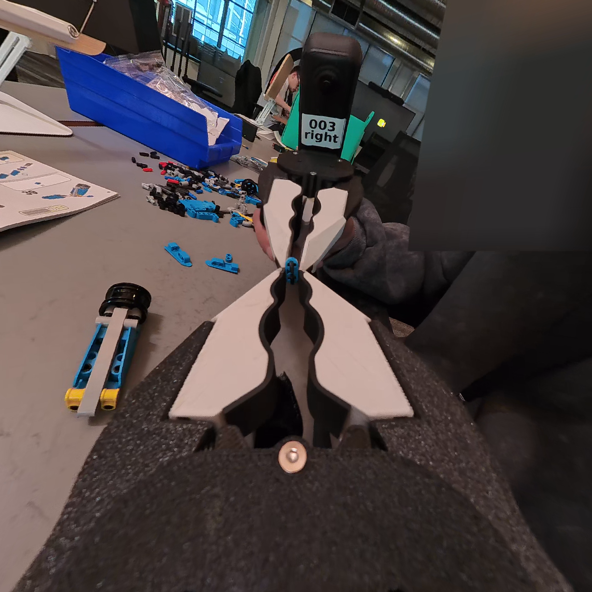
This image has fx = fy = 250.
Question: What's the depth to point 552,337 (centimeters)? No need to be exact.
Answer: Around 20 centimeters.

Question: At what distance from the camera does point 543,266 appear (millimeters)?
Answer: Around 216 millimeters.

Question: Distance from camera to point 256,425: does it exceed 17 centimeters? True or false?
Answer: False.

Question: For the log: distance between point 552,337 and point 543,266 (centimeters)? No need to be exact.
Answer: Around 6 centimeters.

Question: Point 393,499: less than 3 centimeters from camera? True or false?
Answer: False.

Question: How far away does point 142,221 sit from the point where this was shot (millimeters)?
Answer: Around 313 millimeters.

